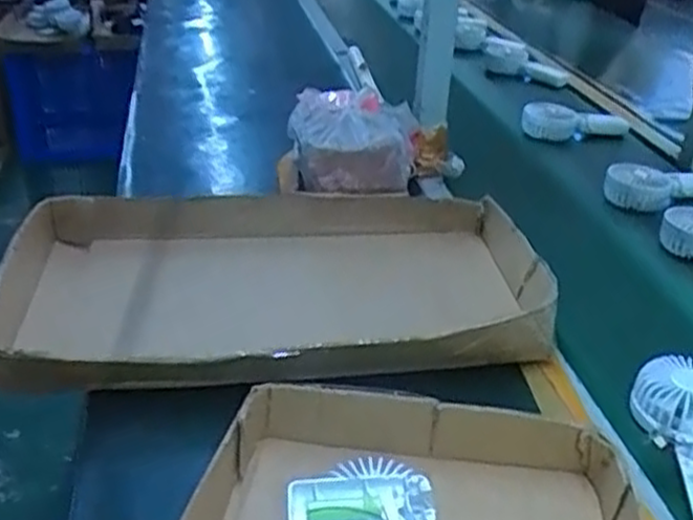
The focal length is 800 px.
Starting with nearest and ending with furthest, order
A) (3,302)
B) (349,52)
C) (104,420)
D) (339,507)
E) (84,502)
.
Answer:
(339,507) < (84,502) < (104,420) < (3,302) < (349,52)

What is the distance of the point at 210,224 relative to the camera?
3.121ft

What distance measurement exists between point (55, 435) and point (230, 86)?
75.9 centimetres

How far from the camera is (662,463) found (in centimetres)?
63.4

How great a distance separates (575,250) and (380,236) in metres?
0.514

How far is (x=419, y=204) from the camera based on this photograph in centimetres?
100.9

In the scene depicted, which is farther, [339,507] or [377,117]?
[377,117]

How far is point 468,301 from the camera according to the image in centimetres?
113.4

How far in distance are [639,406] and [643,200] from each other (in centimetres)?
50.3

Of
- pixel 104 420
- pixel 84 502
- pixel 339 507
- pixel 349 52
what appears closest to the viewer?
pixel 339 507

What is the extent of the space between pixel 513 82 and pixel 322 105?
837 millimetres

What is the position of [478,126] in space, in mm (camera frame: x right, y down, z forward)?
(216, -219, 1305)

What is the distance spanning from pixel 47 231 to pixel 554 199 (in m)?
0.857

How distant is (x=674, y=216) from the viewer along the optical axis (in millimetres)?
999

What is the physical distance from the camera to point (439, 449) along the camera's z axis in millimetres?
649

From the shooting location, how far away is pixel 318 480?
548 millimetres

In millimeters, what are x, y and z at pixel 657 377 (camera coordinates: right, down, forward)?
(273, 104, 694)

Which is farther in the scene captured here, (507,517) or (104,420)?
(104,420)

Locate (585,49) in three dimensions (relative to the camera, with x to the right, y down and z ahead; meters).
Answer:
(0.780, -0.687, 2.589)

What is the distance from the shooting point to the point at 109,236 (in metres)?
0.911

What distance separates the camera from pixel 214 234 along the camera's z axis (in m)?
0.965

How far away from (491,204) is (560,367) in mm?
255
